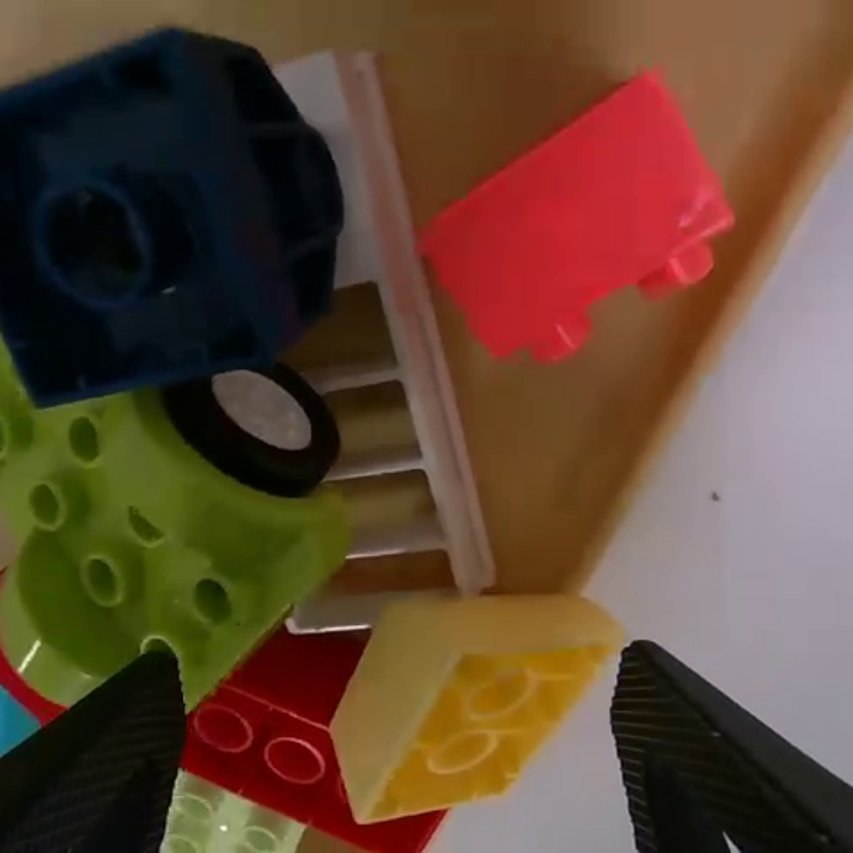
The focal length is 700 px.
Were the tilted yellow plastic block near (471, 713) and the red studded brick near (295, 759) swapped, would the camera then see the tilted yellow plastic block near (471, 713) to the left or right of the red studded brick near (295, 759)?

left

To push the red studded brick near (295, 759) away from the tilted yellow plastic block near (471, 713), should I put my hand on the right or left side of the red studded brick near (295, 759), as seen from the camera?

right

